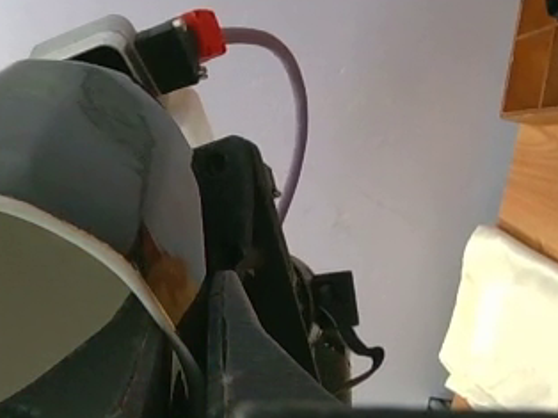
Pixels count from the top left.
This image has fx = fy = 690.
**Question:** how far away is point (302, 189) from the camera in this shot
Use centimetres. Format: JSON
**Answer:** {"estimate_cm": 87.9}

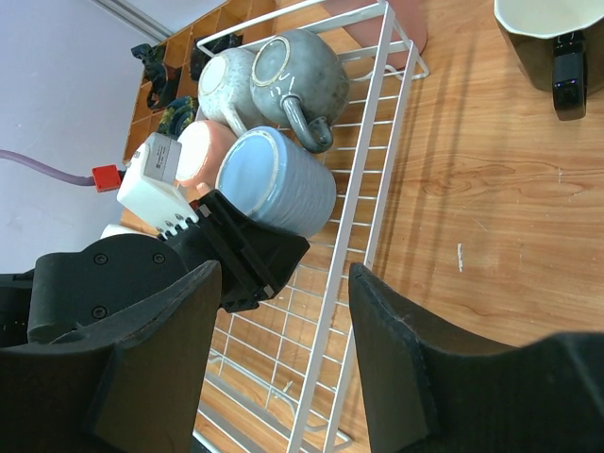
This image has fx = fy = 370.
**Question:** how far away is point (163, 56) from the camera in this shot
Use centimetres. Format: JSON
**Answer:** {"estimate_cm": 73.6}

